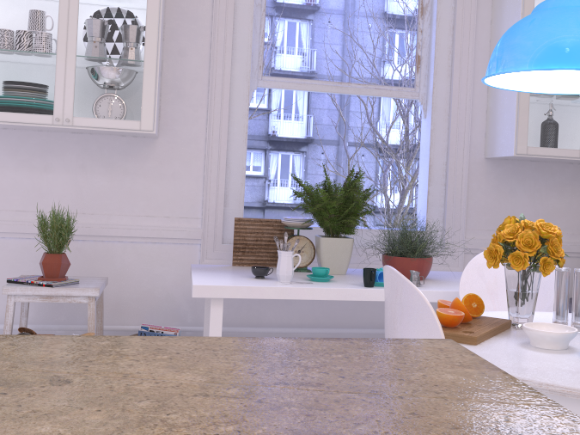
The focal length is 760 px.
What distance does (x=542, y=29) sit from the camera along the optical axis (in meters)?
2.25

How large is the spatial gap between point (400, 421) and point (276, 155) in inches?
269

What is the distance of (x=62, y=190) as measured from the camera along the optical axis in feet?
12.9

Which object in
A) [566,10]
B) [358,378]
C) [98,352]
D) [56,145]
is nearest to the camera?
[358,378]

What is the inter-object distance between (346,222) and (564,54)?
1.50 meters

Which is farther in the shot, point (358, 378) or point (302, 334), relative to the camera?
point (302, 334)

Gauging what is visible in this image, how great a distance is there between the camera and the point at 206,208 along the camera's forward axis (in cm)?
402

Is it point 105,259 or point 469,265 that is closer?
point 469,265

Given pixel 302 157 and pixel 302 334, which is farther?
pixel 302 157

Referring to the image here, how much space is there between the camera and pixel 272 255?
3.78 m

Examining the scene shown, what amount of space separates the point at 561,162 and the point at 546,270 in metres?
2.31

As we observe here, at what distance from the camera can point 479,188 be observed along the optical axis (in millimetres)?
4236

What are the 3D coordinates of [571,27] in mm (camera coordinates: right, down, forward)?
(843, -567, 2210)

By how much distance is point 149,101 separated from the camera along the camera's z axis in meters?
3.58

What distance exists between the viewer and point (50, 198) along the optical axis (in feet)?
12.9

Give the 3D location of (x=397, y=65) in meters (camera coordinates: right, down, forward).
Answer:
(0.61, -0.87, 4.28)

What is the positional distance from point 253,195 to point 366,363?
660cm

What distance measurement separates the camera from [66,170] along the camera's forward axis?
155 inches

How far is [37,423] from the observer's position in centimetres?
61

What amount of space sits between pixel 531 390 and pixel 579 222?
3861 mm

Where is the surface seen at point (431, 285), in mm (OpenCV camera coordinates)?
(621, 299, 3318)

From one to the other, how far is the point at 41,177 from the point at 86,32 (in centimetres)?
82

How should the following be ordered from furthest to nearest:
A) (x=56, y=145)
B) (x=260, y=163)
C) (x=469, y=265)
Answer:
(x=260, y=163), (x=56, y=145), (x=469, y=265)
